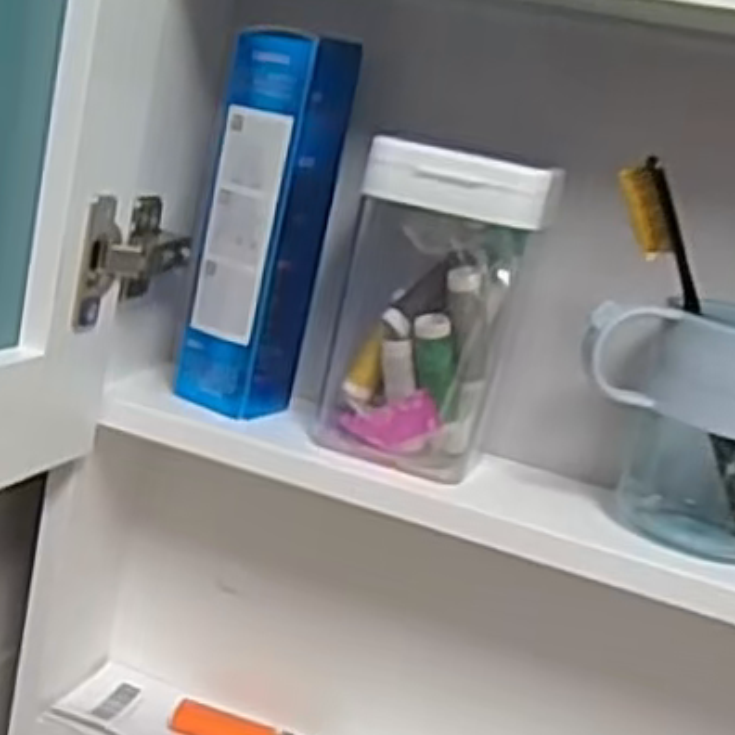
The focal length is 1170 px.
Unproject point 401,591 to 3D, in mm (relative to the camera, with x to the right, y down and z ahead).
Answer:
(18, 125, 657)

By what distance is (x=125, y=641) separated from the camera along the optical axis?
0.69 m

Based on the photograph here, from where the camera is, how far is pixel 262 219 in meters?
0.57

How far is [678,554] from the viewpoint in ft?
1.87

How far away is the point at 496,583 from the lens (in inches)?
25.64

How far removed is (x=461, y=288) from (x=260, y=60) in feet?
0.47

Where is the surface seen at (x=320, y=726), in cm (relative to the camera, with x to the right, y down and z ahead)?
(-2.7, 20.6, 66.2)

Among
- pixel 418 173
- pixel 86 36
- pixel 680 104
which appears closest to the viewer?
pixel 86 36

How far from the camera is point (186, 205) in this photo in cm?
61.7

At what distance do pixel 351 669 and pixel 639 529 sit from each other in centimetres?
18.7

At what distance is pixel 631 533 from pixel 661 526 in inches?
0.58

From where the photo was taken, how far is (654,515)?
57.1cm

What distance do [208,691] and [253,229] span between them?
0.947ft

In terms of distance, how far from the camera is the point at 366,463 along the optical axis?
571 mm

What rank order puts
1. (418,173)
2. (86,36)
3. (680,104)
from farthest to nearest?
(680,104) → (418,173) → (86,36)

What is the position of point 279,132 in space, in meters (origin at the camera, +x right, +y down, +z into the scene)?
(-0.043, -0.109, 0.558)

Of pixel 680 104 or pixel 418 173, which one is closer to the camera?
pixel 418 173

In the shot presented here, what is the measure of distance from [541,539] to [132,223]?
0.25 m

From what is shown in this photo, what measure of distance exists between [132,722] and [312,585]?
129 millimetres

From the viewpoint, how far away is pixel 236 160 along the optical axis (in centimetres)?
57.1

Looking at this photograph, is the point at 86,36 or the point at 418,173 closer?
the point at 86,36

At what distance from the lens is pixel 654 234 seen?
20.48 inches
